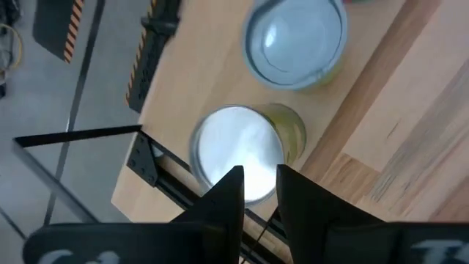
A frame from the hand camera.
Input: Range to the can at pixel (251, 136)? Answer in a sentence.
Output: The distance between the lens and the can at pixel (251, 136) is 5.3 inches.
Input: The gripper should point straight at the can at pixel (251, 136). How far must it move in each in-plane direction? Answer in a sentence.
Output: To line the gripper up with the can at pixel (251, 136), it should move 0.1 inches to the left and 0.3 inches up.
